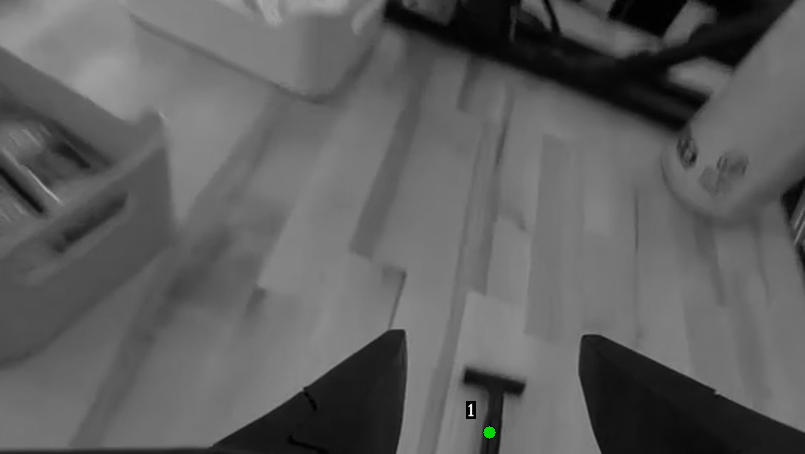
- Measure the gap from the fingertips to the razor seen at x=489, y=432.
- ~19 centimeters
